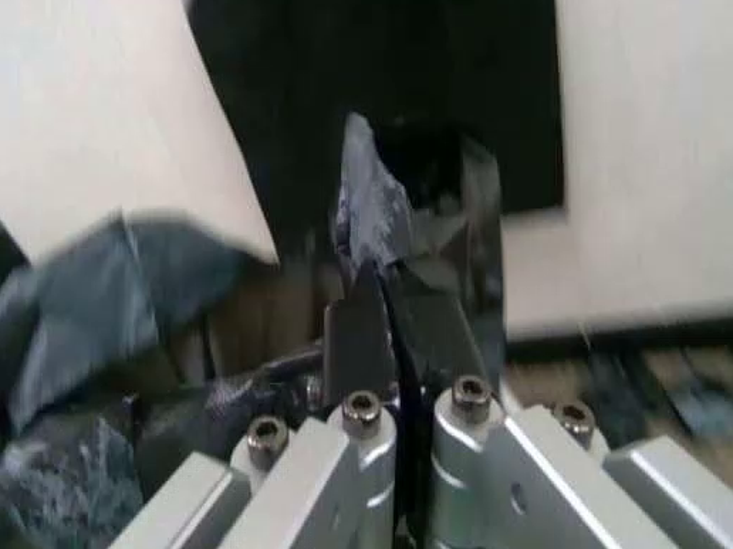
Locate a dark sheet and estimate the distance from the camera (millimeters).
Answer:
(379, 36), 398 millimeters

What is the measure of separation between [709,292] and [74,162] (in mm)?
746

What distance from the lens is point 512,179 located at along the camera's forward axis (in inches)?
17.30

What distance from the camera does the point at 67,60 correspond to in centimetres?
49.0

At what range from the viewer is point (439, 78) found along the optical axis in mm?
406

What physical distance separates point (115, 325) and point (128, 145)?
383 mm

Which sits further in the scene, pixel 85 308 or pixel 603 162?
pixel 603 162

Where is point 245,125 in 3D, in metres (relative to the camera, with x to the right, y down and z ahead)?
(-0.125, -0.114, 0.461)

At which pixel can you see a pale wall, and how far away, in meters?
(678,107), 0.412 meters

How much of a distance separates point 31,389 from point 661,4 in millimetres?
466

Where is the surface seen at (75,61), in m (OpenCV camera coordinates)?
(-0.326, -0.179, 0.490)

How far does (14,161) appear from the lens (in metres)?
0.58

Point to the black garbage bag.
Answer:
[374, 213]

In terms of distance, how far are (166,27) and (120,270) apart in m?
0.31

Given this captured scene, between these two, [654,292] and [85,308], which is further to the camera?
[654,292]

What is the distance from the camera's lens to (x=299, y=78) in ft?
1.41

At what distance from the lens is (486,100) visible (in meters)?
0.41

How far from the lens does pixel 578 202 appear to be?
0.48m

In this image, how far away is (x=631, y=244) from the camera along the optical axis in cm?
48.8

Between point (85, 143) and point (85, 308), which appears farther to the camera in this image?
point (85, 143)
